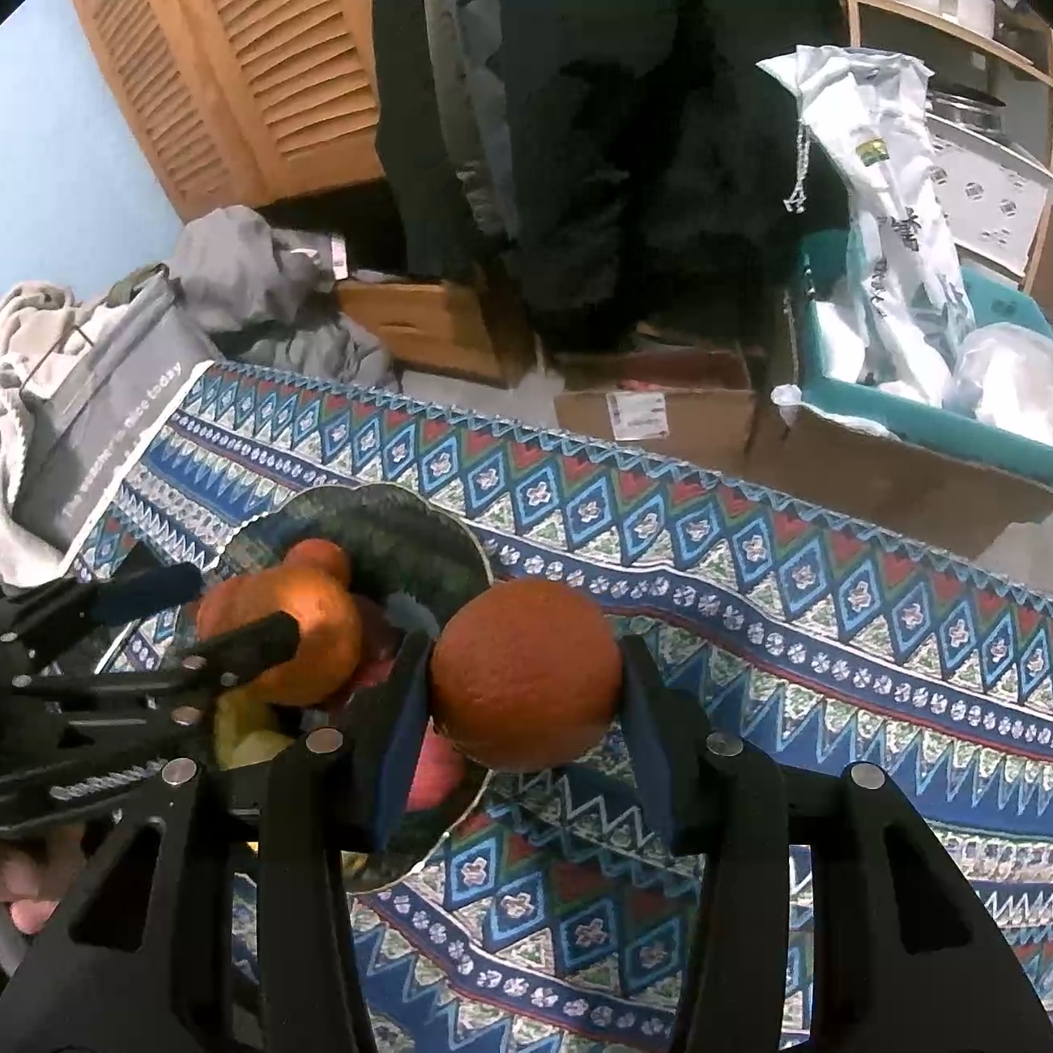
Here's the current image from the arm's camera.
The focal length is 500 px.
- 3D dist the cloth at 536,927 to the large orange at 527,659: 16.3 cm
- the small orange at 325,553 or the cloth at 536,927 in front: the cloth
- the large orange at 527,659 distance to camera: 9.7 cm
